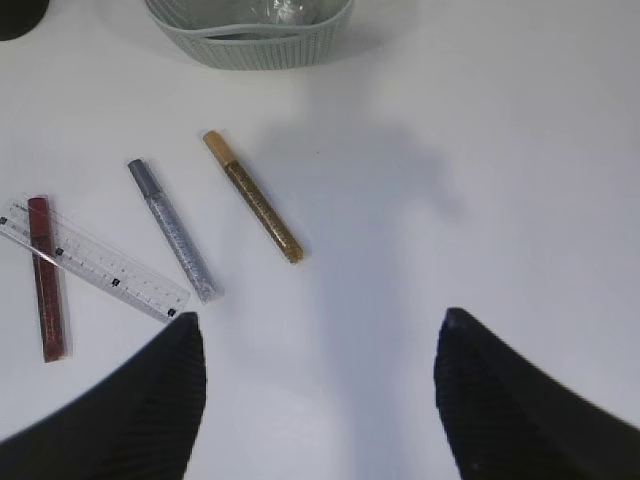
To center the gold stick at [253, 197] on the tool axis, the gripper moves 1.8 in left and 2.9 in down.
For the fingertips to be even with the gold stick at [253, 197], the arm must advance 10.7 in.
